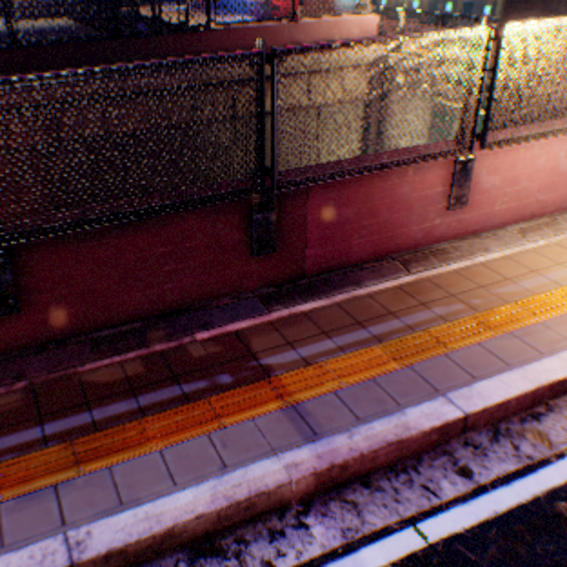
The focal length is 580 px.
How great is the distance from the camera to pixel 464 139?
19.0 ft

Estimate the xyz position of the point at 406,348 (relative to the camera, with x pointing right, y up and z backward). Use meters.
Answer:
(0.96, -0.52, -4.97)

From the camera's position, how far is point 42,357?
462 centimetres

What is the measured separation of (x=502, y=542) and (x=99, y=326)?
3.36 m

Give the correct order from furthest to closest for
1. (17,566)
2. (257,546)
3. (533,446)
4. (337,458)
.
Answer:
(533,446) > (337,458) > (257,546) > (17,566)

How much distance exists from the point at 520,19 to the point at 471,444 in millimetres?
7148

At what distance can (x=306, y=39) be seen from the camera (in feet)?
53.6

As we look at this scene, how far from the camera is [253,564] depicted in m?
3.44

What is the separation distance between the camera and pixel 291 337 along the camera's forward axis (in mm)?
5047

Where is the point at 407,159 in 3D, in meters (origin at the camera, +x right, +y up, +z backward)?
(1.12, 1.18, -5.59)

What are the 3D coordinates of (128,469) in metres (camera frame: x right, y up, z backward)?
(-1.03, -1.20, -3.72)

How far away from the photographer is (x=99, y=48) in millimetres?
13658

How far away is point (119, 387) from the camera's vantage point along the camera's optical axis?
4.39m

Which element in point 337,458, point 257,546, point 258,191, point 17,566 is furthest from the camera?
point 258,191

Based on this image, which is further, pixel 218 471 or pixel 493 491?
pixel 493 491

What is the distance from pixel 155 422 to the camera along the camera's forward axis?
409 centimetres

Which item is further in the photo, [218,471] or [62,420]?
[62,420]

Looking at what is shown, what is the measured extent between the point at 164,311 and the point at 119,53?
36.2ft

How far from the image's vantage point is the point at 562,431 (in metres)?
4.50

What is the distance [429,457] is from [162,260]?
2586 millimetres

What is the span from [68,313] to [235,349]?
1.45 m

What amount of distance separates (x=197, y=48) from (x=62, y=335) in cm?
1208

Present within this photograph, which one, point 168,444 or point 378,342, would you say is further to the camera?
point 378,342
